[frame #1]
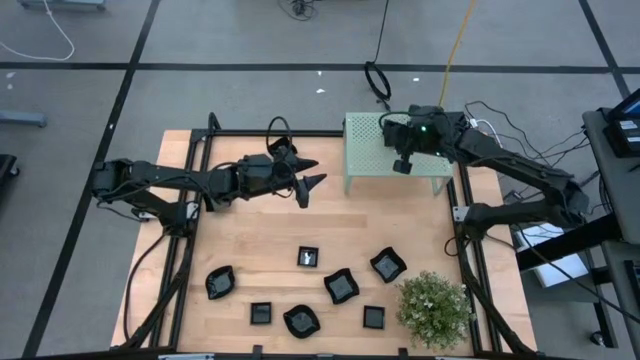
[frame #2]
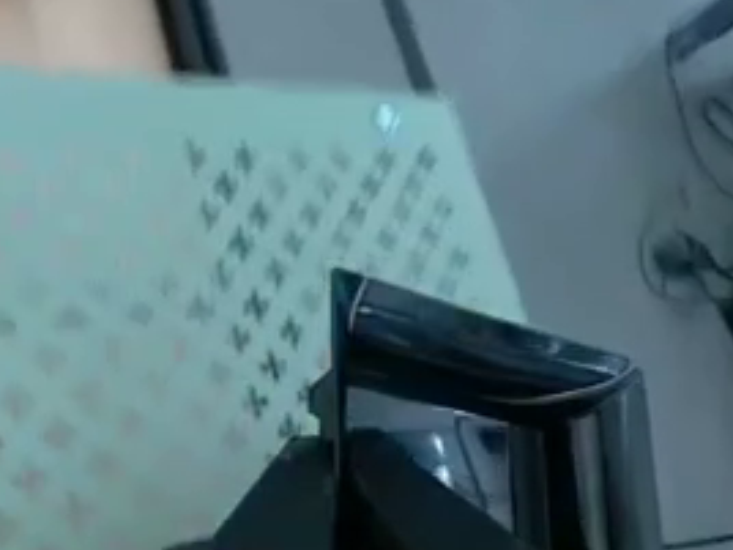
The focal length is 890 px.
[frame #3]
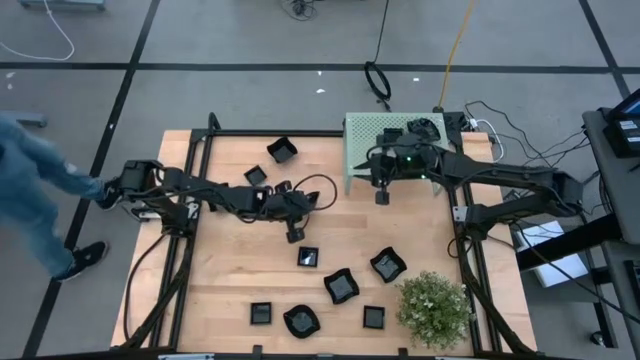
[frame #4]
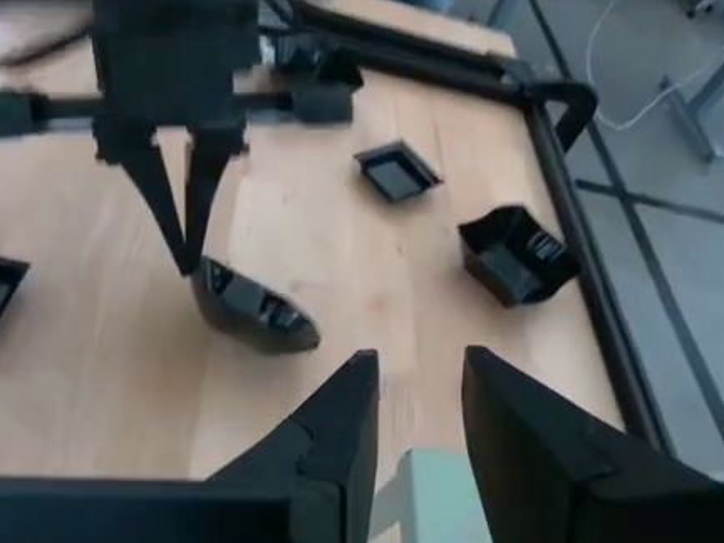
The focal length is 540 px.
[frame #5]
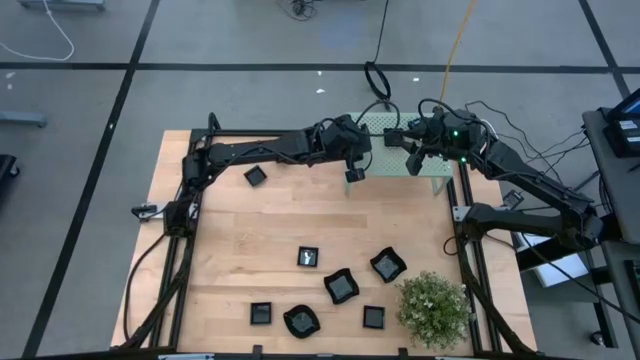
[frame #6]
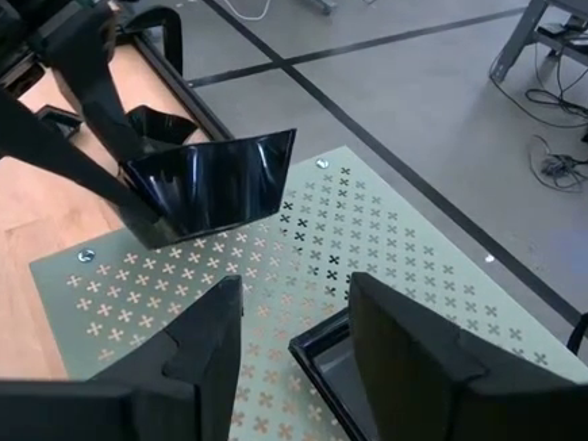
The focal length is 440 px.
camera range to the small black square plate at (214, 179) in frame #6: 18.6 centimetres.
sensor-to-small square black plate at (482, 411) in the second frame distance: 13.1 centimetres.
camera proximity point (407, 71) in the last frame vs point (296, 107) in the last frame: Point (296, 107) in the last frame.
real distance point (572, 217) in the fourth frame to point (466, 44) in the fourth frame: 30.3 centimetres.
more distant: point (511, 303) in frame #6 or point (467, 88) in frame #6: Point (467, 88) in frame #6.
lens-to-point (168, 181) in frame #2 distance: 21.1 centimetres.
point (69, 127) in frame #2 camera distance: 20.0 centimetres.
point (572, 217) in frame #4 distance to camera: 51.0 centimetres.
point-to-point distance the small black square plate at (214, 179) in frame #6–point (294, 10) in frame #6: 298.0 centimetres.
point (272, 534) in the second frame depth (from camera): 7.5 centimetres.
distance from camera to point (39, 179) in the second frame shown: 19.0 centimetres.
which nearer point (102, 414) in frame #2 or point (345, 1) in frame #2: Point (102, 414) in frame #2.
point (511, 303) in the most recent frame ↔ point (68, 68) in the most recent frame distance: 25.3 centimetres.
